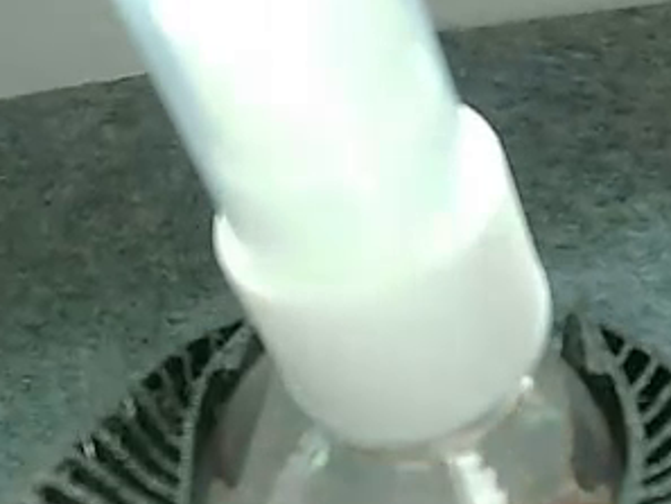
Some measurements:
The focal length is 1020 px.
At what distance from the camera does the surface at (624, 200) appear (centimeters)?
27.6
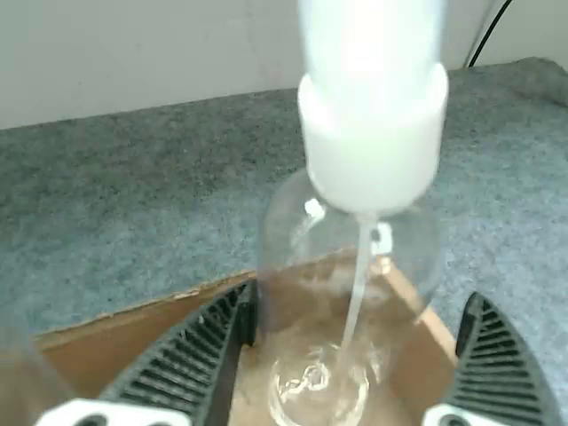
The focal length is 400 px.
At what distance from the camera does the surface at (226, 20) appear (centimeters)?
26.1
